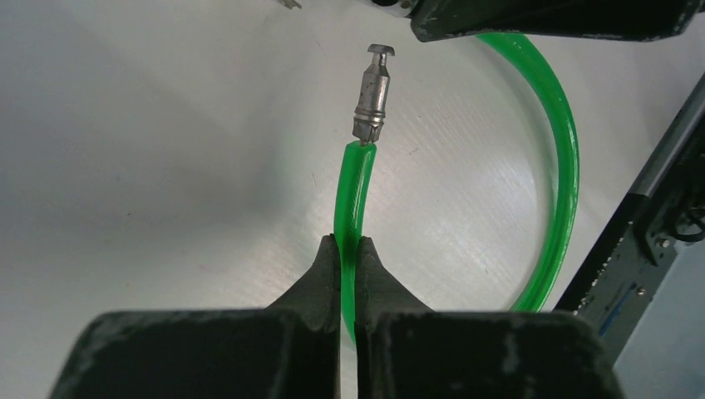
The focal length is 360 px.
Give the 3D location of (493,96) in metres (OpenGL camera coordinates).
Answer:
(0.082, 0.061, -0.209)

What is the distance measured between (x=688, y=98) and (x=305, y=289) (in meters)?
0.419

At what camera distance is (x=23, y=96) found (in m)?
0.112

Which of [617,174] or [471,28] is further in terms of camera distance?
[617,174]

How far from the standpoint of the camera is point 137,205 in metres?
0.134

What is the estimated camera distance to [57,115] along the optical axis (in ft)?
0.383

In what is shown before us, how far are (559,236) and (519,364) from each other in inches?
10.47

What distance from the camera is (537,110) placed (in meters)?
0.231

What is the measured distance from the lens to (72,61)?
11.6cm

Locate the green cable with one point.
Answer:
[352, 184]

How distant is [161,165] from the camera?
13.4 cm

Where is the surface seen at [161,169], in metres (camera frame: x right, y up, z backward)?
(-0.073, 0.012, -0.135)

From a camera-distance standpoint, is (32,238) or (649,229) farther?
(649,229)

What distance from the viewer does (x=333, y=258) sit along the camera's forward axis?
116mm

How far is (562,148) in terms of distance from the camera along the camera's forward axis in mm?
237

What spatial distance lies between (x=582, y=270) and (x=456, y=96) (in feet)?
0.743

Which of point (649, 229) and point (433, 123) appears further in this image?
point (649, 229)

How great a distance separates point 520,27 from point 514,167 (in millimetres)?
131
